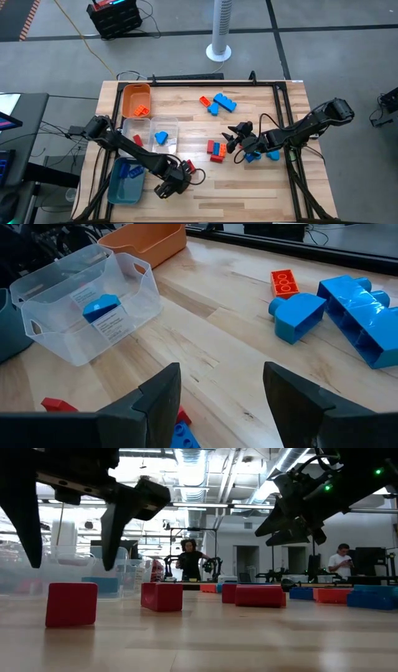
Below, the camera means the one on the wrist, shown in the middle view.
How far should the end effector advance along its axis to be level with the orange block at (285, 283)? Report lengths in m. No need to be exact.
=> about 0.23 m
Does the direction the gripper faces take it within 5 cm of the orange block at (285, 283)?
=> no
